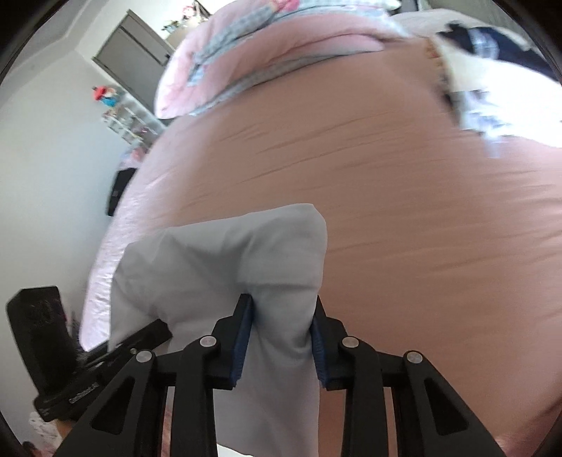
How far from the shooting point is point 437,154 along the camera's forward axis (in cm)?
18.6

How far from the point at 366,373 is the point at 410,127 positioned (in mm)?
294

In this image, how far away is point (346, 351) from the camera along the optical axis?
0.07 metres

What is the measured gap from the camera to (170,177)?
1.825ft

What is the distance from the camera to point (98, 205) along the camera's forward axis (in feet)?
4.45

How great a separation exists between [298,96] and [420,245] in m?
0.42

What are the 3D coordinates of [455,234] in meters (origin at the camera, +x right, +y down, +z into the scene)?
(0.156, -0.009, 0.148)

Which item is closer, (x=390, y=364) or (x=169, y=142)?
(x=390, y=364)

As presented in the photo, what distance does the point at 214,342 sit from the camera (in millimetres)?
76

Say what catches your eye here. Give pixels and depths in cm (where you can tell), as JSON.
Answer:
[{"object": "garment", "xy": [228, 253], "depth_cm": 12.4}, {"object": "grey cabinet", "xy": [137, 53]}]

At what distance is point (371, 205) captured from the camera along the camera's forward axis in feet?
0.68

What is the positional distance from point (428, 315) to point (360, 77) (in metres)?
0.46

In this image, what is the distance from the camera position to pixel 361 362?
0.07m

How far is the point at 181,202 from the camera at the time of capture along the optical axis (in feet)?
1.43

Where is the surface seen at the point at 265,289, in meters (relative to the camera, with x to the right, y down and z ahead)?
(-0.009, 0.024, 0.115)

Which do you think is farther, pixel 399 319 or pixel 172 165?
pixel 172 165

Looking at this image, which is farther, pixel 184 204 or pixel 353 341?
pixel 184 204

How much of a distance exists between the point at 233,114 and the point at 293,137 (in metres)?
0.34
